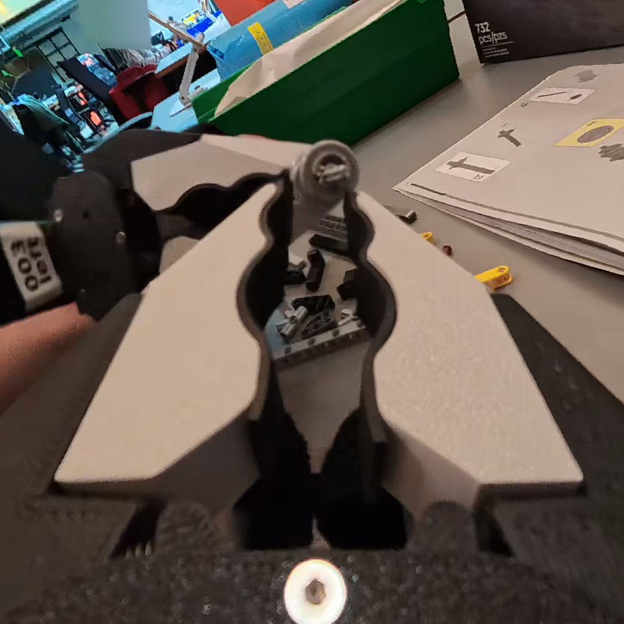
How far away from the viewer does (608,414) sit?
74 millimetres

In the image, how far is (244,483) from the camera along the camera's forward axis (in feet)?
0.254

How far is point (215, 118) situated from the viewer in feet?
1.522

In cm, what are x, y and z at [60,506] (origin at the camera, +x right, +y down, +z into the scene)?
(-3.1, 2.3, 6.6)

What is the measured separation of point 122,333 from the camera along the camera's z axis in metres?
0.088

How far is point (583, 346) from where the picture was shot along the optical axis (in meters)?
0.221

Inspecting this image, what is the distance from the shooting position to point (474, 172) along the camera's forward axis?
0.358m

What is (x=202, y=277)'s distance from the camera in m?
0.099

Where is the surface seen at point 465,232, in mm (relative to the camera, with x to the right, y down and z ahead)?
(100, -55, 321)

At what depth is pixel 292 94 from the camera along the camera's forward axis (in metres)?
0.472

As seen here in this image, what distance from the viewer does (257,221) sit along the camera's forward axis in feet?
0.374

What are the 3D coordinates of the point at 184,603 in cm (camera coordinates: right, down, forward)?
(-1.2, 2.7, 5.3)
